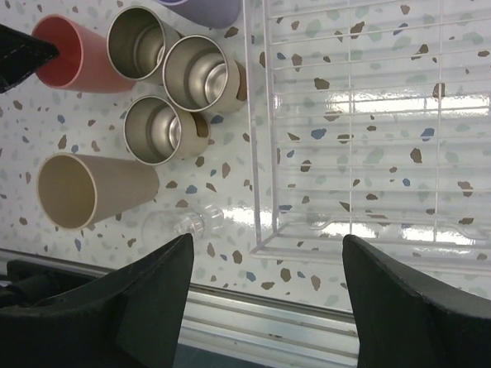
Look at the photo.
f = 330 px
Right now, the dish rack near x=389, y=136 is 0.275 meters from the gripper tips.
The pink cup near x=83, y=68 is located 0.335 meters from the end effector's fingertips.
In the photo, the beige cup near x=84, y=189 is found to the left of the gripper.
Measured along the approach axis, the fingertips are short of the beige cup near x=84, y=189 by 0.192 meters.
